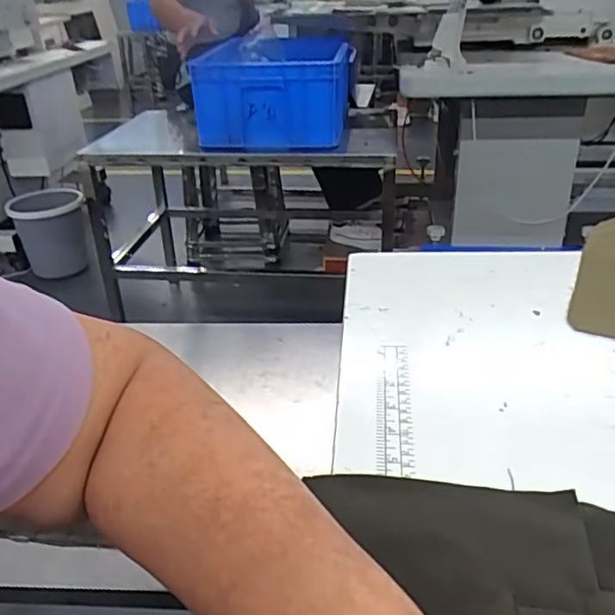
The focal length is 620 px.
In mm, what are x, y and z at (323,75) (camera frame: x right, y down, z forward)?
(37, -532, 1416)

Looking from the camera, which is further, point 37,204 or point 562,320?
point 37,204

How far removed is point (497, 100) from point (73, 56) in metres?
1.64

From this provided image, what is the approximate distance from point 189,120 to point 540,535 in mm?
1984

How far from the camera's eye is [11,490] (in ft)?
0.91

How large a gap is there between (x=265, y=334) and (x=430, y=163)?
199.5cm

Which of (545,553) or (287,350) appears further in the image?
(287,350)

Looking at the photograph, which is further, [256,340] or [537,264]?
[256,340]

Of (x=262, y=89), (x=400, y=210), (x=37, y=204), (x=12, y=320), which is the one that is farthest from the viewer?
(x=400, y=210)

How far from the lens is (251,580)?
9.41 inches

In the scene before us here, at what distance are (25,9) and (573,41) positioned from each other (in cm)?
184.7

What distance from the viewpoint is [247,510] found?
0.849ft

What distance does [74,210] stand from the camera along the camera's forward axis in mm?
2281

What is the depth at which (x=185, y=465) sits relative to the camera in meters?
0.28

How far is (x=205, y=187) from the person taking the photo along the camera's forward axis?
100.13 inches

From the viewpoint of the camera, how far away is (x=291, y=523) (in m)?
0.25

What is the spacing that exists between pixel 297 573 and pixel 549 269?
43.9 centimetres

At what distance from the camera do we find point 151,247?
2314 millimetres

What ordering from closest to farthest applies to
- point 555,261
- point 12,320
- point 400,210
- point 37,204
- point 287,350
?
point 12,320 < point 555,261 < point 287,350 < point 37,204 < point 400,210

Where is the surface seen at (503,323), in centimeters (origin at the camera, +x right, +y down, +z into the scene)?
(16.6, 1.4, 52.4)

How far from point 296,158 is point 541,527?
1.27m

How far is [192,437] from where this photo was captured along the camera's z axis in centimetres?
28.7

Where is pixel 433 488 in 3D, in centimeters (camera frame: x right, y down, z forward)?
(7.0, 10.1, 34.3)
